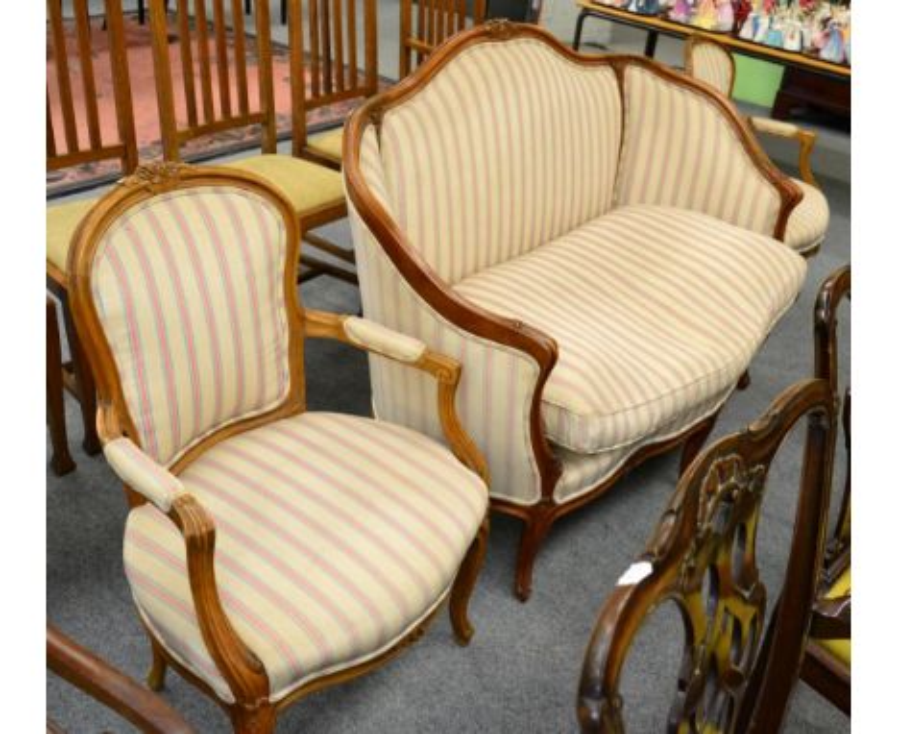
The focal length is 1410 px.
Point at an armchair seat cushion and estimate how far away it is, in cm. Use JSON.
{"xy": [310, 544], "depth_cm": 237.1}
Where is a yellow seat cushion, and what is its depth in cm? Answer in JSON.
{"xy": [296, 181], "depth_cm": 337.1}
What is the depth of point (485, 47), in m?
3.17
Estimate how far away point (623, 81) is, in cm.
363.4
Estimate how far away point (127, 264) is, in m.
2.36
